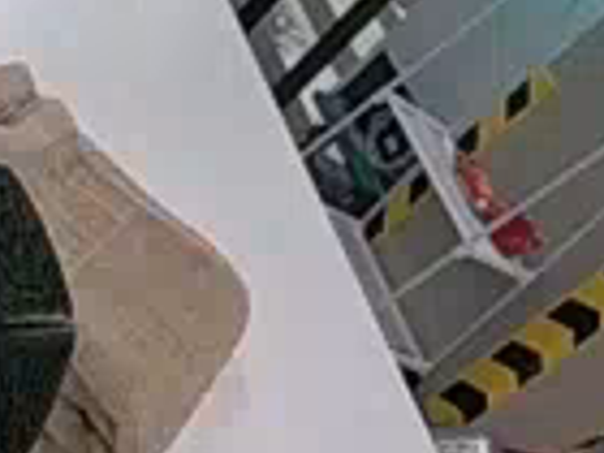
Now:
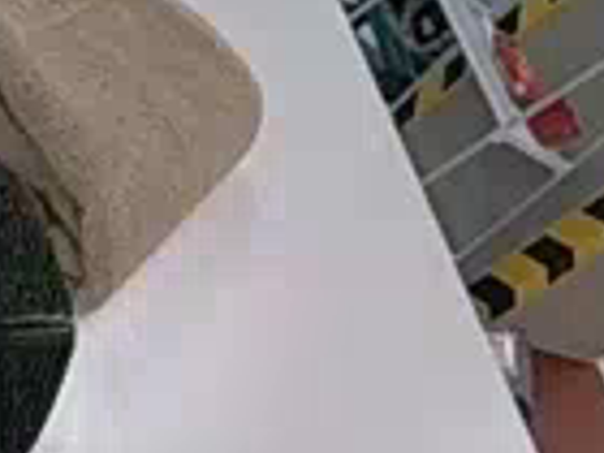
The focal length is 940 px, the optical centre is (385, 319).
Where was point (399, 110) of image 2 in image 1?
[367, 226]
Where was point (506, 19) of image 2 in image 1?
[466, 138]
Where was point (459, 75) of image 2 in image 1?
[423, 191]
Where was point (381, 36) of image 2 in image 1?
[348, 155]
